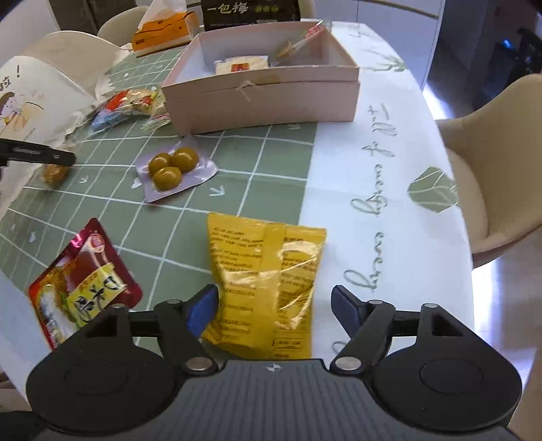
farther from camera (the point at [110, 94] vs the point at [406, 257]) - the point at [110, 94]
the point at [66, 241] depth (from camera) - 20.1 cm
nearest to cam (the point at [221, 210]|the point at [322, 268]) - the point at [322, 268]
